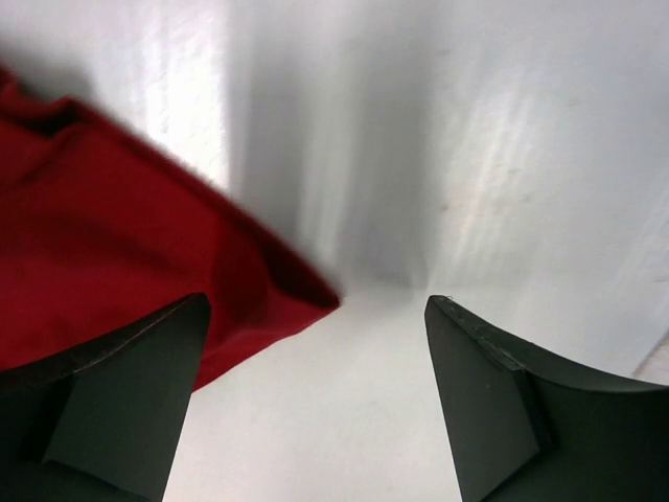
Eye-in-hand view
the spot at (229,179) distance from lens - 13.6 cm
the spot at (500,355) to the spot at (530,281) straight line - 7.8 cm
far object the spot at (500,355) vs the spot at (351,37) - the spot at (351,37)
sensor-to-spot at (530,281) distance - 15.5 cm
